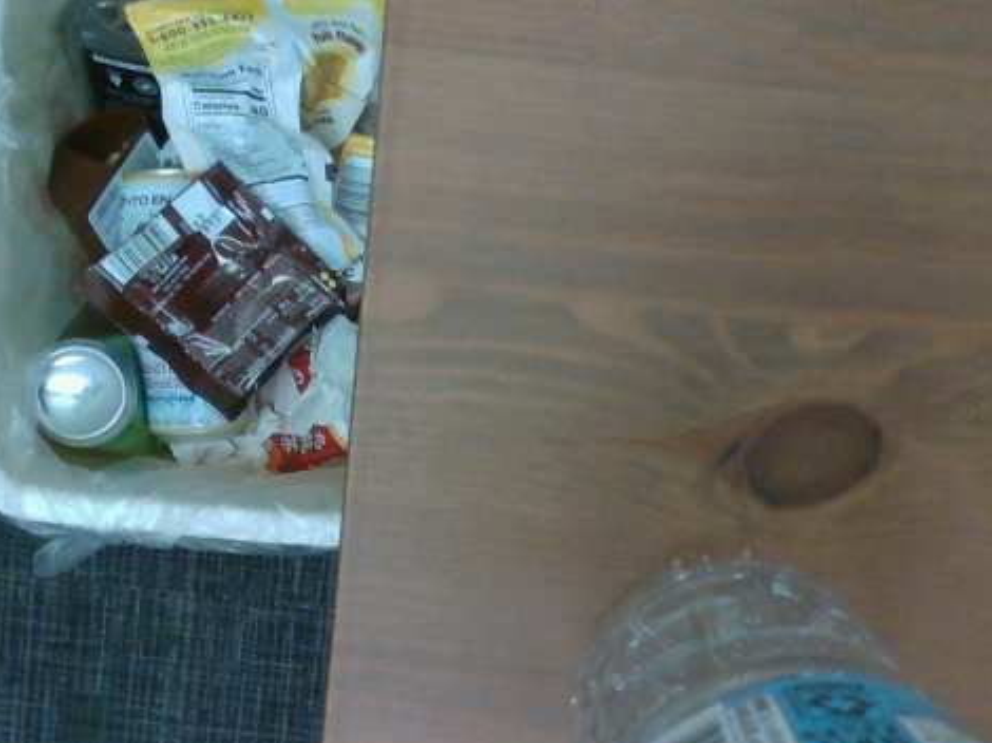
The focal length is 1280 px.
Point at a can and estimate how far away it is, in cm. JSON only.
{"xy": [89, 399], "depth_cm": 65.5}
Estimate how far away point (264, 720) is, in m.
1.00
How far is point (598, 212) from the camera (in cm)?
26.0
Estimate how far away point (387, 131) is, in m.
0.26
